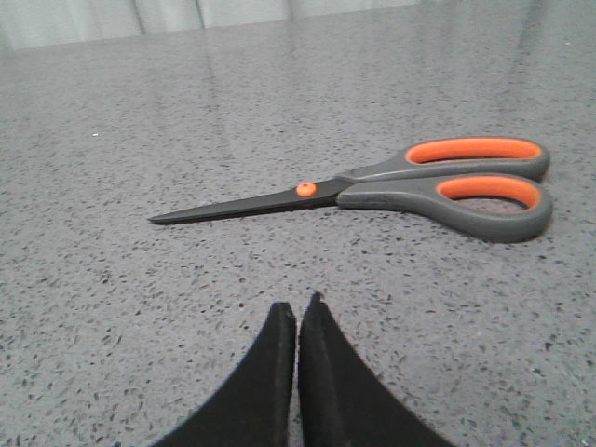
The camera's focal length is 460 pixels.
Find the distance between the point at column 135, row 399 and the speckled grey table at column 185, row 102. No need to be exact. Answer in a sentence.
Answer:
The Euclidean distance from the point at column 135, row 399 to the speckled grey table at column 185, row 102 measures 266 millimetres.
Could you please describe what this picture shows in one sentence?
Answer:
A pair of scissors with grey and orange handles lies on a speckled grey surface, with the dark tips of a gripper visible at the bottom edge.
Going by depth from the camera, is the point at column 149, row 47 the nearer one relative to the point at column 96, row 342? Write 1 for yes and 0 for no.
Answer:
0
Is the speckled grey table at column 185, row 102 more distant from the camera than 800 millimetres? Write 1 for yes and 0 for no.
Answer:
0
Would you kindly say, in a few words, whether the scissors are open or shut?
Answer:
They are shut.
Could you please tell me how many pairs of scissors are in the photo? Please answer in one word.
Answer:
One
